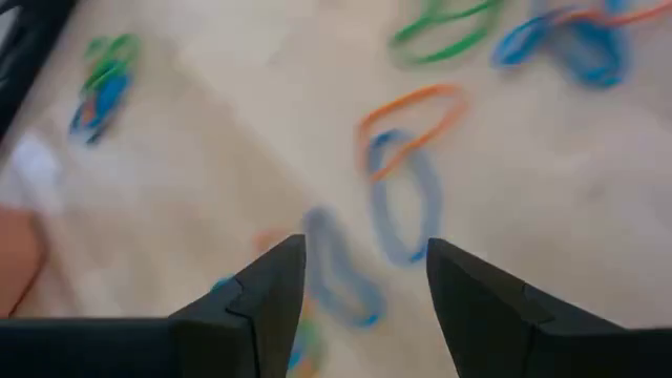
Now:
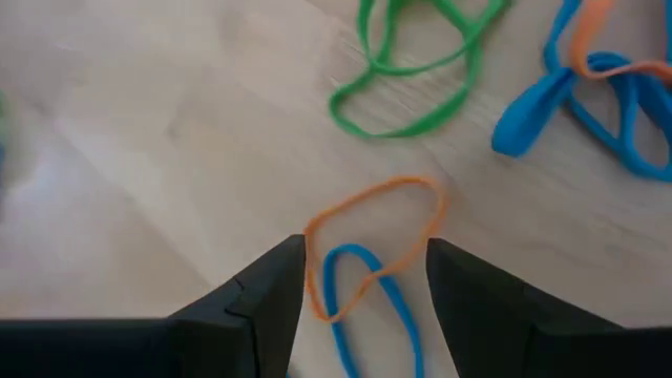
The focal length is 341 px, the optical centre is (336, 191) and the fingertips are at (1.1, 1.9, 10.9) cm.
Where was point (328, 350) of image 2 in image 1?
[366, 208]
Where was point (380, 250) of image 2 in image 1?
[412, 132]
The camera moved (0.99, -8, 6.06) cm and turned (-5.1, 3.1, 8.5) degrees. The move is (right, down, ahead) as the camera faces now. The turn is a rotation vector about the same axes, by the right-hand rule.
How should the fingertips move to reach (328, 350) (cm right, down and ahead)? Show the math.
Match in image 1: (366, 208)
Lens distortion: small
Without the rotation = (366, 208) rotated by (5.1, -3.1, -8.5) degrees = (347, 174)
Disparity in y = 174 - 350 = -176 px
Pixels from centre = 174 - 191 = -17 px
Depth = (focal length · move down - pixels from centre · move ahead) / disparity = (341 · (-8) - (-17) · 6.06) / (-176) = (-2728 - (-103.02)) / (-176) = -2624.98 / (-176) = 14.9 cm
Right of the camera = (x - centre x) · depth / focal length = (328 - 336) · 14.9 / 341 = -0.3 cm
Down from the camera = (y - centre y) · depth / focal length = (350 - 191) · 14.9 / 341 = 6.9 cm
Offset = (right, down, depth) - fingertips = (-0.3, 6.9, 14.9) - (1.1, 1.9, 10.9) = (-1.4, 5.0, 4.0) cm
Would the fingertips close on that exact spot? no
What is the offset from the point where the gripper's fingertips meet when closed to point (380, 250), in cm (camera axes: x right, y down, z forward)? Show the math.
Match in image 1: (412, 132)
Lens distortion: small
Without the rotation = (412, 132) rotated by (5.1, -3.1, -8.5) degrees = (382, 92)
Disparity in y = 92 - 250 = -158 px
Pixels from centre = 92 - 191 = -99 px
Depth = (focal length · move down - pixels from centre · move ahead) / disparity = (341 · (-8) - (-99) · 6.06) / (-158) = (-2728 - (-599.94)) / (-158) = -2128.06 / (-158) = 13.5 cm
Right of the camera = (x - centre x) · depth / focal length = (380 - 336) · 13.5 / 341 = 1.7 cm
Down from the camera = (y - centre y) · depth / focal length = (250 - 191) · 13.5 / 341 = 2.3 cm
Offset = (right, down, depth) - fingertips = (1.7, 2.3, 13.5) - (1.1, 1.9, 10.9) = (0.6, 0.4, 2.6) cm
Would the fingertips close on that exact spot? no
